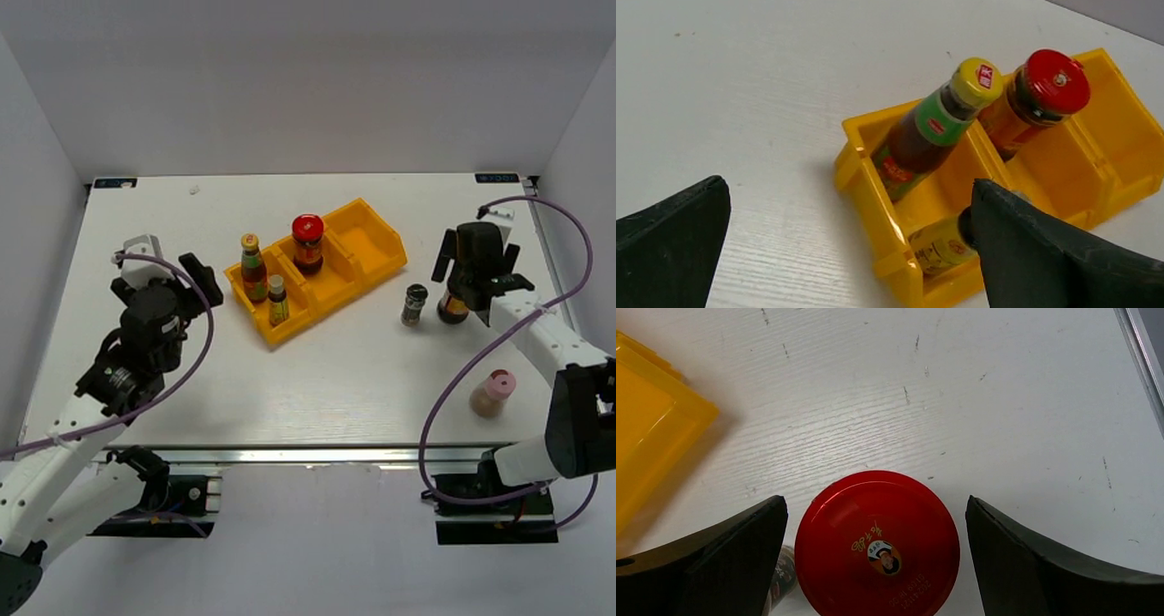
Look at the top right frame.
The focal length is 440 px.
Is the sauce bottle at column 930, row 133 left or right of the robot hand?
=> I'm going with right.
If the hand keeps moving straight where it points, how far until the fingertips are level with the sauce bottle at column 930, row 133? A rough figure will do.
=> Something like 12 centimeters.
